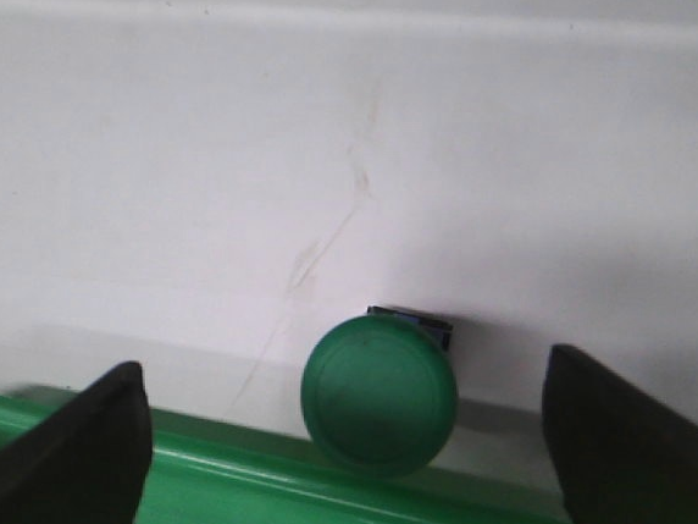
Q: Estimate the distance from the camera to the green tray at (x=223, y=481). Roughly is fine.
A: around 20 cm
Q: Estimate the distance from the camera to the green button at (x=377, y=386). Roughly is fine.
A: around 15 cm
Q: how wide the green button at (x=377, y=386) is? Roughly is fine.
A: around 4 cm
